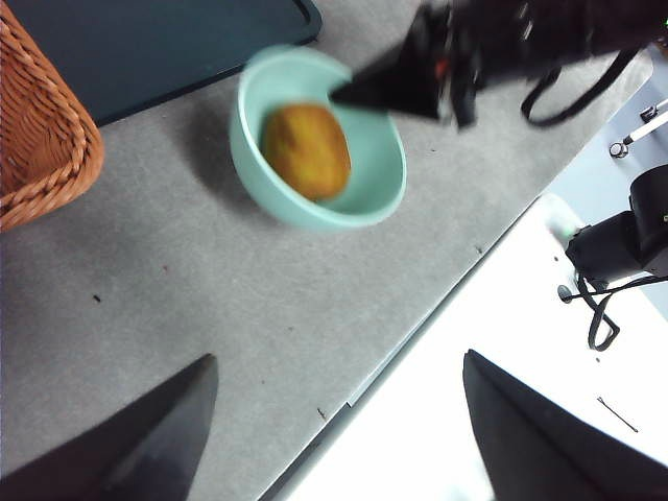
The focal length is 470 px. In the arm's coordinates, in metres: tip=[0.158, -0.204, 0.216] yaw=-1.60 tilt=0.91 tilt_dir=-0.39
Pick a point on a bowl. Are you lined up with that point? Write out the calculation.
Bowl: pixel (364, 204)
Going straight down, the gripper lands at: (206, 439)
Gap right in the image ≈ 0.086 m
Gap up in the image ≈ 0.162 m
Image right, in the arm's axes = (cos(yaw), sin(yaw)) = (cos(-1.60), sin(-1.60)) = (-0.029, -1.000)
Image up, in the arm's axes = (-sin(yaw), cos(yaw)) = (1.000, -0.029)
Move = gap right * image right + gap up * image up = 0.086 * (-0.029, -1.000) + 0.162 * (1.000, -0.029) = (0.160, -0.091) m
Goal = tip + move = (0.158, -0.204) + (0.160, -0.091) = (0.318, -0.295) m
Length of the move = sqrt(0.160^2 + (-0.091)^2) = 0.184 m
Lined up (within 0.02 m)? 0.184 >= 0.02, so no
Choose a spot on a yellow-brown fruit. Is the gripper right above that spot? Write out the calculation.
Yellow-brown fruit: pixel (305, 150)
Going straight down, the gripper lands at: (206, 439)
Gap right in the image ≈ 0.032 m
Gap up in the image ≈ 0.179 m
Image right, in the arm's axes = (cos(yaw), sin(yaw)) = (cos(-1.60), sin(-1.60)) = (-0.029, -1.000)
Image up, in the arm's axes = (-sin(yaw), cos(yaw)) = (1.000, -0.029)
Move = gap right * image right + gap up * image up = 0.032 * (-0.029, -1.000) + 0.179 * (1.000, -0.029) = (0.178, -0.037) m
Goal = tip + move = (0.158, -0.204) + (0.178, -0.037) = (0.336, -0.241) m
Length of the move = sqrt(0.178^2 + (-0.037)^2) = 0.182 m
Lined up (within 0.02 m)? 0.182 >= 0.02, so no
